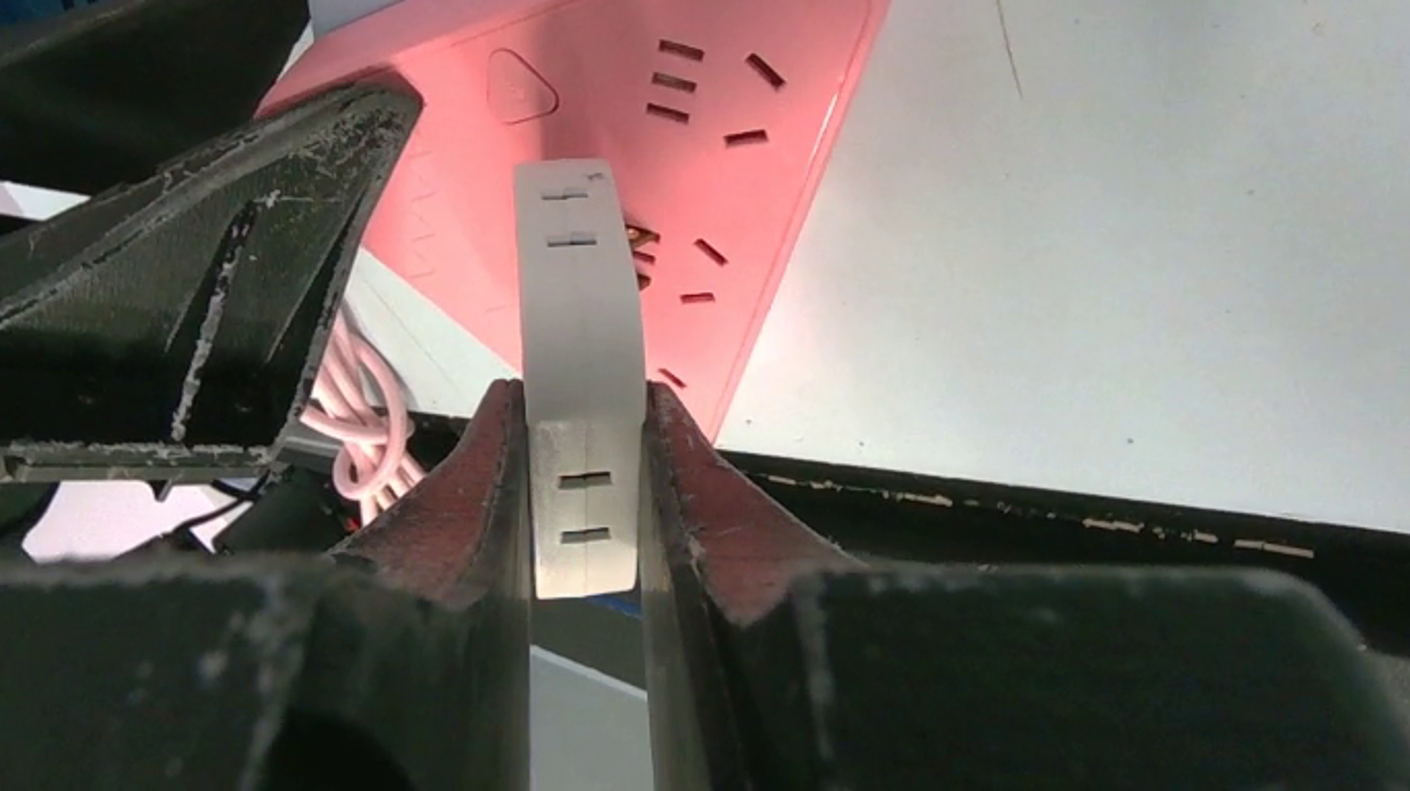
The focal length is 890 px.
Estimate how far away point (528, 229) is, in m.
0.142
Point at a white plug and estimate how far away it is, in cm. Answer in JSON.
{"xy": [574, 254], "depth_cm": 13.7}
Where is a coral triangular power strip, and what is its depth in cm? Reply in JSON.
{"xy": [652, 48], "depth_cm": 14.3}
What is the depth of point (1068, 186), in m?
0.156
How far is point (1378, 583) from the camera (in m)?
0.164
